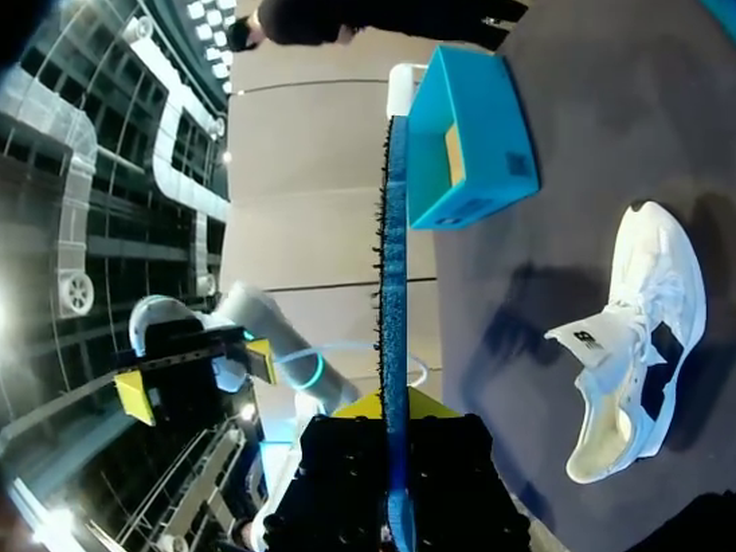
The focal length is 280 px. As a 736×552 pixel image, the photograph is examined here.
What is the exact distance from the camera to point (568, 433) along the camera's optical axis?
312 mm

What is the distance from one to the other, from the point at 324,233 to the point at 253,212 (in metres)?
0.526

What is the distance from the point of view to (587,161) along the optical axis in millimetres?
271

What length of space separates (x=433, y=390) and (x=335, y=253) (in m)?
1.286

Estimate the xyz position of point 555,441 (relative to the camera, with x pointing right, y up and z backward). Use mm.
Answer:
(312, -283, -342)

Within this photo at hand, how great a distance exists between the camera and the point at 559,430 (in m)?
0.336

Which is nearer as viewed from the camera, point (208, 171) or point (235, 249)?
point (235, 249)

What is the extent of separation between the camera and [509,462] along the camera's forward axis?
47.8cm

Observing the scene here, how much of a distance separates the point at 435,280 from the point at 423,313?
243 mm

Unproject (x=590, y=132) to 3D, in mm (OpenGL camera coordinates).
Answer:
(285, 196, -251)

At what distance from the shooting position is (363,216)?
1.815 m

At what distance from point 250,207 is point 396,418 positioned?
1.960 m

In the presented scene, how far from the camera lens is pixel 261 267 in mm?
1690

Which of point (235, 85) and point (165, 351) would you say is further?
point (235, 85)

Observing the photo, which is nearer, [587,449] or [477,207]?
[587,449]

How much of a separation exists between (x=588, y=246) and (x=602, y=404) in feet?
0.686

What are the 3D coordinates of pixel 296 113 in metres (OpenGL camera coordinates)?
(-0.516, 1.106, -1.667)

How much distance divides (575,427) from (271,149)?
2052 mm

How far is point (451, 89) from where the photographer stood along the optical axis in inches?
14.84

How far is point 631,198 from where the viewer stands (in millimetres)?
208

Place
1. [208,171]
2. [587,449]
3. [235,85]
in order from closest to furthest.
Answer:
[587,449] → [235,85] → [208,171]

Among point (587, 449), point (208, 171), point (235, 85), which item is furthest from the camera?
point (208, 171)

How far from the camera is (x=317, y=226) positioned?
1778 mm
